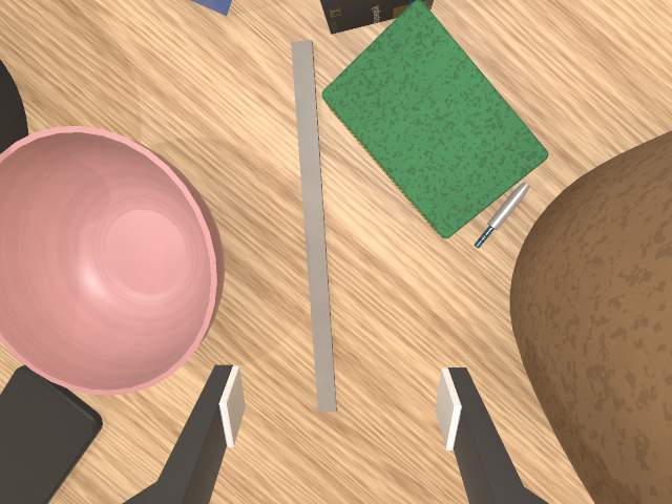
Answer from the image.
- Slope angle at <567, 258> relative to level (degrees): 85 degrees
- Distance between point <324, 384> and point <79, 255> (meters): 0.18 metres
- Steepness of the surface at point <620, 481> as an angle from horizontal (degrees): 89 degrees
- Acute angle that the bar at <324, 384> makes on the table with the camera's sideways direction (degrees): 86 degrees
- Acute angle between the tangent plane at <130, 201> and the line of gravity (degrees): 81 degrees
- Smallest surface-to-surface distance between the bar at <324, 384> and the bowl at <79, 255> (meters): 0.05 metres
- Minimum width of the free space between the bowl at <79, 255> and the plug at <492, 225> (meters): 0.14 metres
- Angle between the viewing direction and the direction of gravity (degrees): 11 degrees
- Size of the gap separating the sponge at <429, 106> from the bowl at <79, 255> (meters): 0.08 metres
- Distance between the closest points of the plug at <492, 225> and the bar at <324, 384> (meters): 0.09 metres
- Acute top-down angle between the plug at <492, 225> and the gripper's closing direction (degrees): 55 degrees
